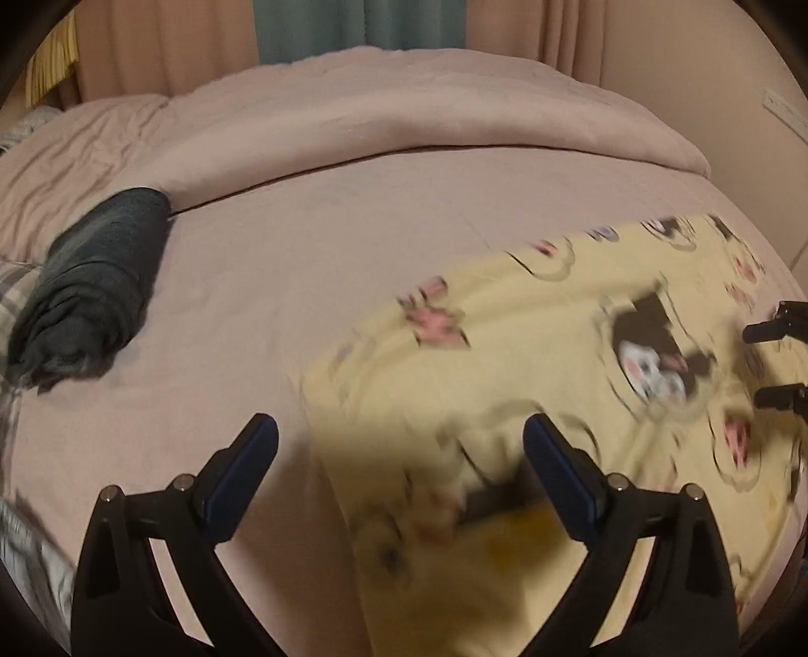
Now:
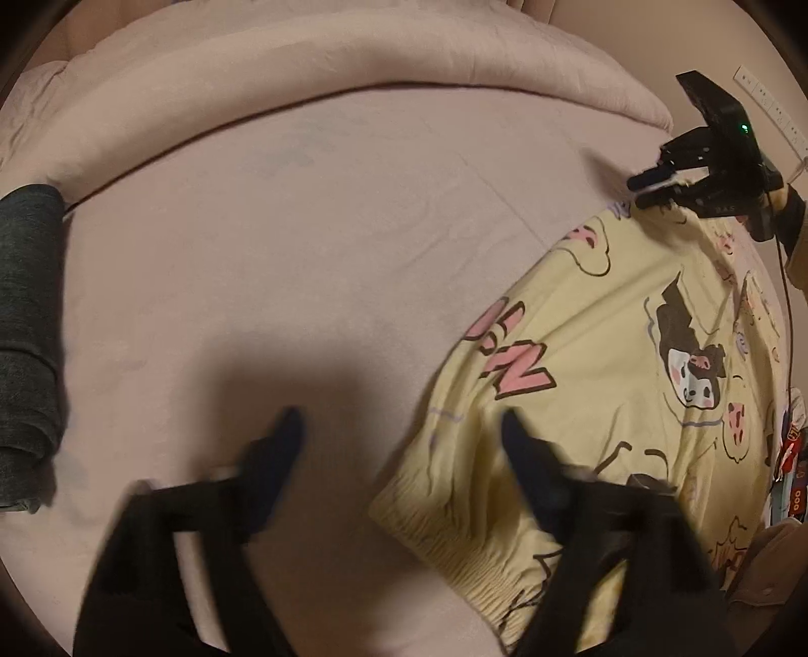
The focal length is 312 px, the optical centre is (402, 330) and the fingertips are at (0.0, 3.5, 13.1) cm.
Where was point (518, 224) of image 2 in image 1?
[476, 242]
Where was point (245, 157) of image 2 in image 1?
[297, 199]
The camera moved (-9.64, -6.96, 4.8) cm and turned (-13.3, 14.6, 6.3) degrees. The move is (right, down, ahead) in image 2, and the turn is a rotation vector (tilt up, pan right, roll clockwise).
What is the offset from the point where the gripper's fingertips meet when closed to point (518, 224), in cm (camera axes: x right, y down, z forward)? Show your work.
Same point in image 1: (476, 242)
Lens distortion: small
Corrected for the turn = (476, 242) rotated by (13.3, -14.6, -6.3) degrees = (383, 156)
Parallax in x = 383 − 518 = -135 px
Pixels from centre = 383 − 402 = -19 px
Depth = (focal length × move right − pixels from centre × move ahead) / parallax = (312 × (-9.64) − (-19) × 4.8) / (-135) = (-3007.68 − (-91.2)) / (-135) = -2916.48 / (-135) = 21.6 cm
Right of the camera ≈ 8.9 cm
Down from the camera ≈ -8.1 cm
From the fingertips = (right, down, depth) − fingertips = (8.9, -8.1, 21.6) − (0.0, 3.5, 13.1) = (8.9, -11.6, 8.5) cm
Between the fingers? no
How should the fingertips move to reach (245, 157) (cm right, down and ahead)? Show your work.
Same point in image 1: (297, 199)
Lens distortion: too large to triangulate
Estimated depth ≈ 20.0 cm
Right of the camera ≈ -12.7 cm
Down from the camera ≈ -14.0 cm
From the fingertips = (right, down, depth) − fingertips = (-12.7, -14.0, 20.0) − (0.0, 3.5, 13.1) = (-12.7, -17.5, 6.9) cm
Between the fingers? no
